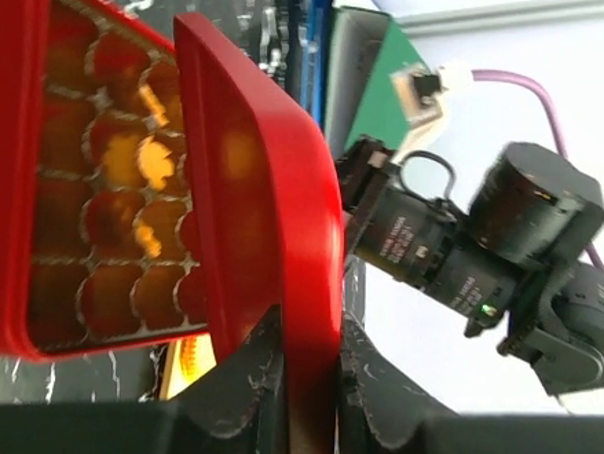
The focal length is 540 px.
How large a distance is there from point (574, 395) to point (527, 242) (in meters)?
0.123

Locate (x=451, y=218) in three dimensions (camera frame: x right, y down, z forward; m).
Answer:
(0.099, -0.006, 0.352)

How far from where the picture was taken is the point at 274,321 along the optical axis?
12.8 centimetres

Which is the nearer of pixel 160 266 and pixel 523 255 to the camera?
pixel 523 255

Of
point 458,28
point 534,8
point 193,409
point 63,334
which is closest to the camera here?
point 193,409

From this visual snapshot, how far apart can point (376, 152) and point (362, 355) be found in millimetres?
256

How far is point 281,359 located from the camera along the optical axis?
0.103 m

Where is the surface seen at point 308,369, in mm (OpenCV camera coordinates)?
(1, 28, 105)

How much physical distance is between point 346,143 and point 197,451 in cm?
69.2

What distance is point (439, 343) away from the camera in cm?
92.0

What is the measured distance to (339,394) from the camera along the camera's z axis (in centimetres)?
10.2

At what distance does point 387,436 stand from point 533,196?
0.860ft

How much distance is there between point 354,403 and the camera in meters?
0.082

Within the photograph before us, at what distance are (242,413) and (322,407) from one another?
0.115ft

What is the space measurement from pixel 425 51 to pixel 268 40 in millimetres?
452

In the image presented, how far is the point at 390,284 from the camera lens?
37.54 inches

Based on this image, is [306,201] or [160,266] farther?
[160,266]

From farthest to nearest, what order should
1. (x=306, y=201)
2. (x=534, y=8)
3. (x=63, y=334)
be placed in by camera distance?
(x=534, y=8), (x=63, y=334), (x=306, y=201)

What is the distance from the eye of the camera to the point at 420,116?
0.349 m

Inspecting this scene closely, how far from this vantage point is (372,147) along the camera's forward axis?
1.148ft

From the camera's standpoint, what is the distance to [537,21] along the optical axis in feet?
2.824

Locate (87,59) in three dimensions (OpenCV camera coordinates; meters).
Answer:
(-0.114, -0.089, 0.292)

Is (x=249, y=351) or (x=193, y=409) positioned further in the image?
(x=249, y=351)
